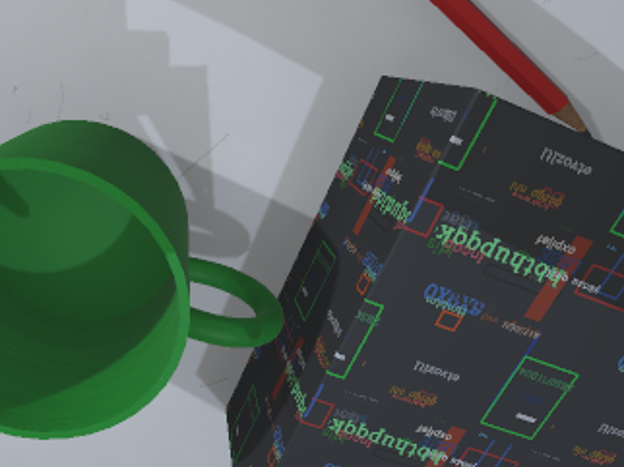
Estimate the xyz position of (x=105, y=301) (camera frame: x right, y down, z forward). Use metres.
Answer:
(-0.092, 0.030, 0.234)

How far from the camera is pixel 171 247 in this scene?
15.1 cm

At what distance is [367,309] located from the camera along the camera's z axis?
0.576 ft

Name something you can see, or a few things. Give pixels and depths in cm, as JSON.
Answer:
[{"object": "box", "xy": [535, 373], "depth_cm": 19.5}, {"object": "mug", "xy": [53, 283], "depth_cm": 22.6}, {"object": "pencil", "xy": [485, 33], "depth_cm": 23.1}]

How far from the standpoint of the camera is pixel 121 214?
0.224 metres

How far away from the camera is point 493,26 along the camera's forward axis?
231 millimetres

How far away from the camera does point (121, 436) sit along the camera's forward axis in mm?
261

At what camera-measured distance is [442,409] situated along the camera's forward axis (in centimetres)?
19.3

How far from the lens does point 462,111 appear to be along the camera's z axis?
165 mm

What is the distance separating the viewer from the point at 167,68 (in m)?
0.216
